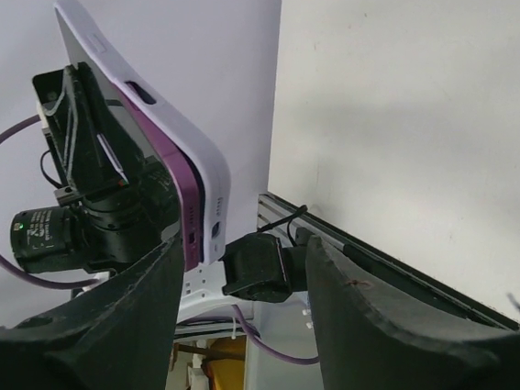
Is the phone case near (136, 91) left or right of the gripper, and by how much? [centimetres] Number only. Use signs: + is left.
Answer:
4.7
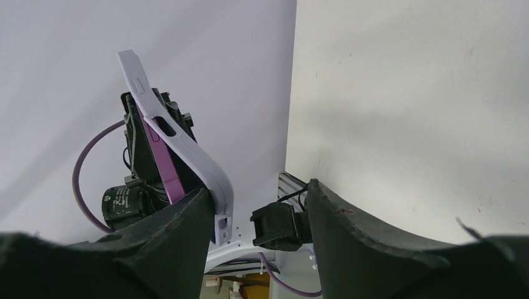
Is the lavender phone case near (187, 147) left or right of the gripper, and by how much? [centimetres] Number only. Positive means left.
Answer:
3.7
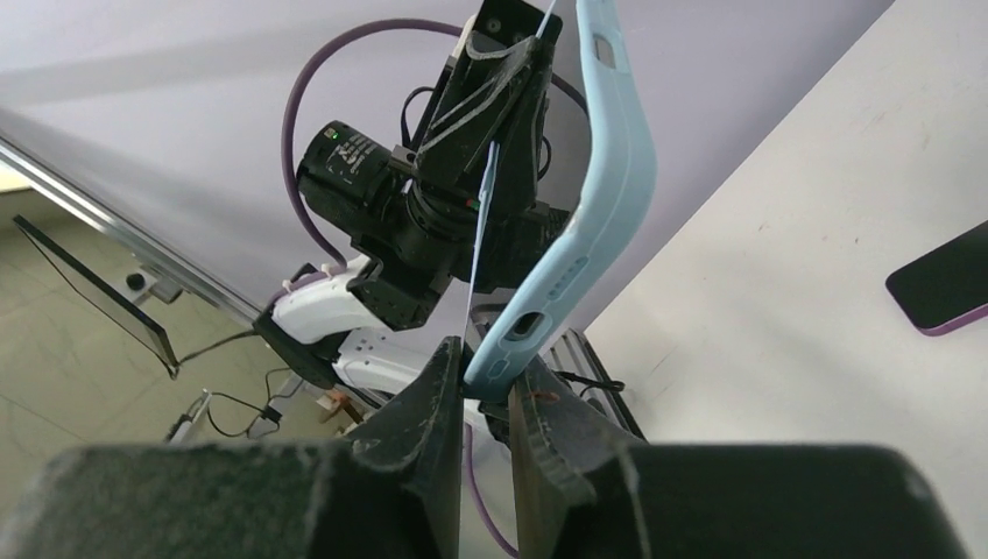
Is the blue case near (607, 176) left or right of the gripper, and by how much? [centimetres] Number only. Positive means left.
Answer:
-2.1
